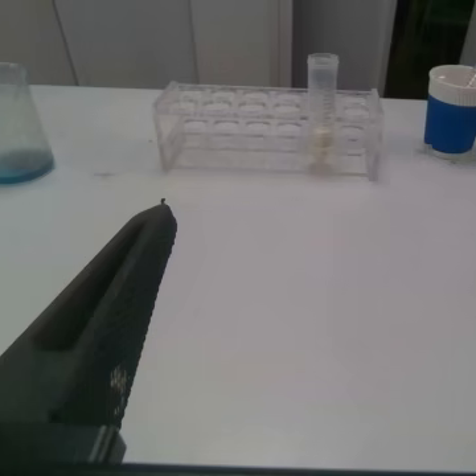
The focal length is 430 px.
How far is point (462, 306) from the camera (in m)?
0.334
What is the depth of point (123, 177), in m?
0.466
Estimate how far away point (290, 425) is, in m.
0.258
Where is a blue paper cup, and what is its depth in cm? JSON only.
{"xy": [456, 110], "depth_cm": 47.6}
